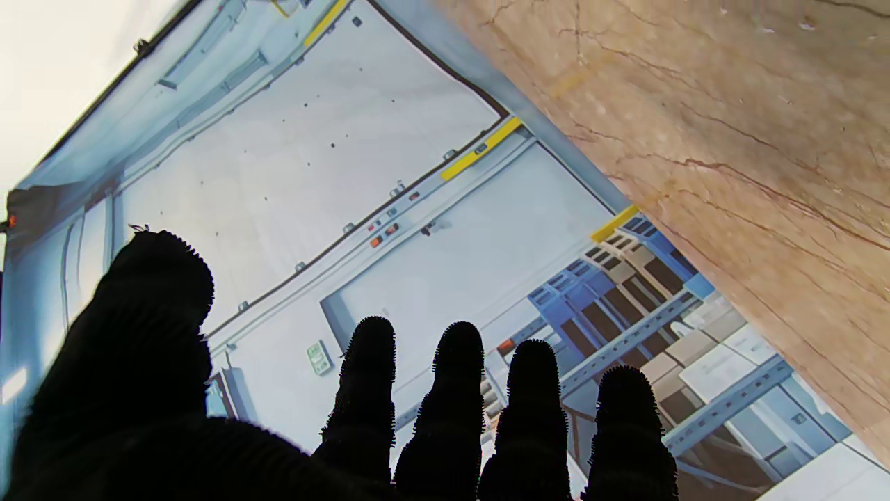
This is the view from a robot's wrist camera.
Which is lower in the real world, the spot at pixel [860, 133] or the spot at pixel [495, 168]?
spot at pixel [860, 133]

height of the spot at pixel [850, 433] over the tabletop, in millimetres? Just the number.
0

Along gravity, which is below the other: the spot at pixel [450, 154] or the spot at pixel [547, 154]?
spot at pixel [547, 154]

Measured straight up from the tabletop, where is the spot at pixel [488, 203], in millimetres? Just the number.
137

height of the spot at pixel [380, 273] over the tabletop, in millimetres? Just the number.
317

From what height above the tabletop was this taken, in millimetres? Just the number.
169

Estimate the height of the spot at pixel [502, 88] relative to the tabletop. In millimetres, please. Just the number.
16

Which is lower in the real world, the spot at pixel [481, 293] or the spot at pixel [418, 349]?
spot at pixel [481, 293]

